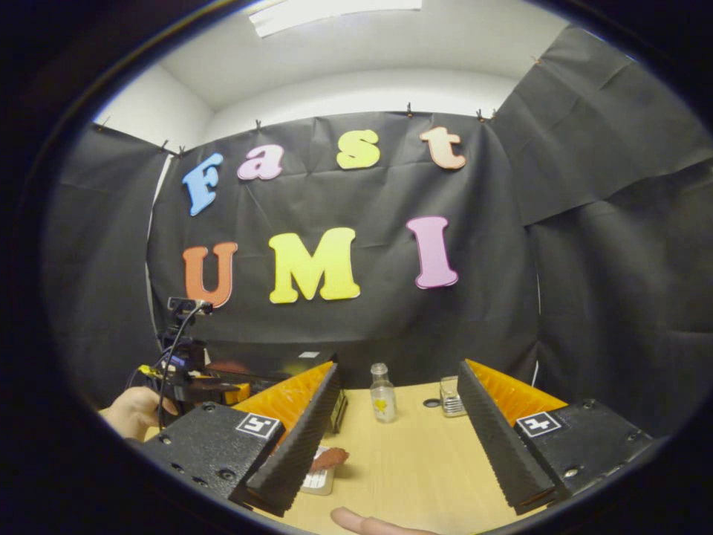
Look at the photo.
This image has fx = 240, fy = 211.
### Checking: how far is pixel (271, 156) from my camera right now? Round it.
I'd say 102 cm.

### Checking: how far is pixel (463, 445) from my camera right now? Round it.
I'd say 34 cm.

### Checking: how far is pixel (249, 197) from my camera right now? Round it.
I'd say 99 cm.

### Checking: how far is pixel (376, 107) from my camera right now? Round it.
I'd say 106 cm.

### Checking: how far is pixel (385, 371) from my camera right now? Round it.
I'd say 53 cm.

